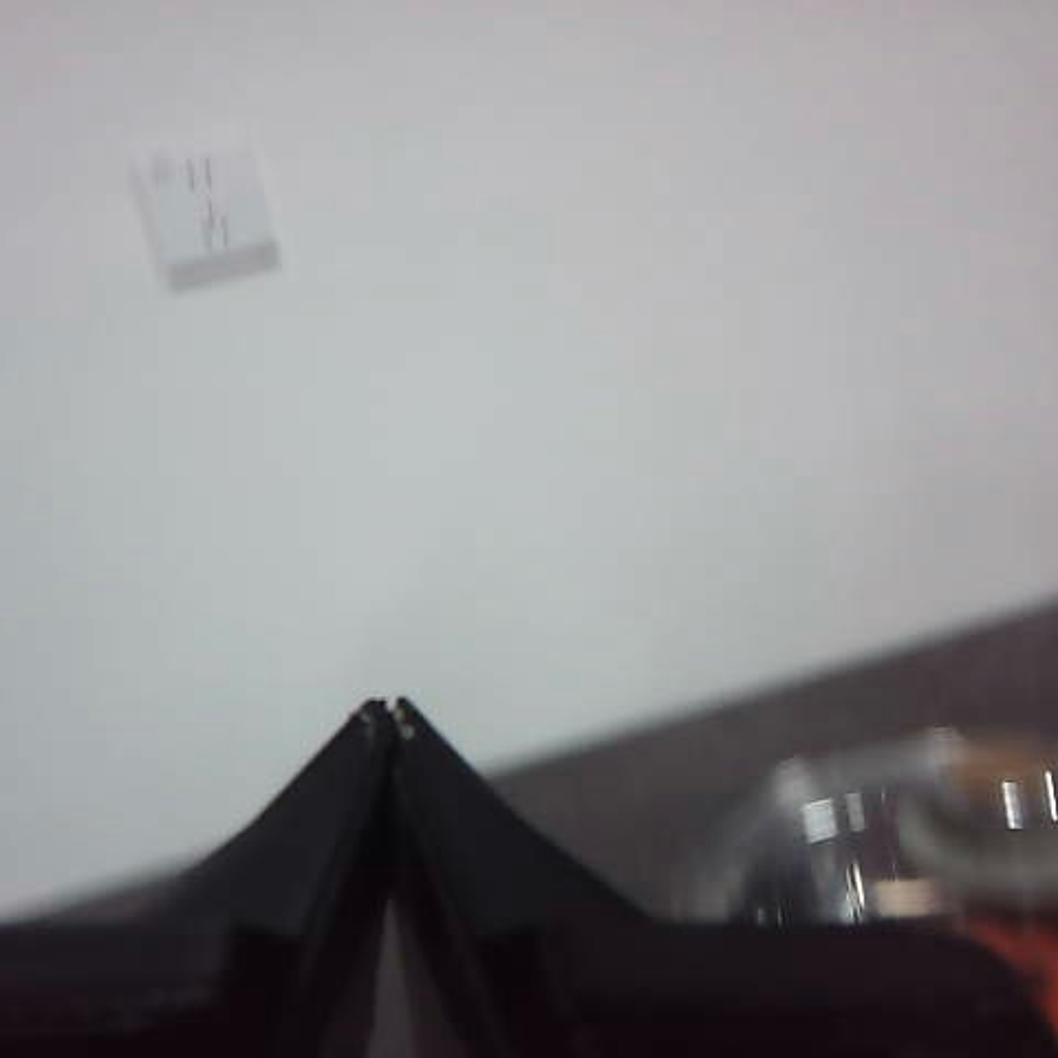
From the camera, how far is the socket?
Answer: Approximately 28.7 in.
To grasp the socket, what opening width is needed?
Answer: Approximately 3.6 in.
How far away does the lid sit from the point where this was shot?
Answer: Approximately 14.7 in.
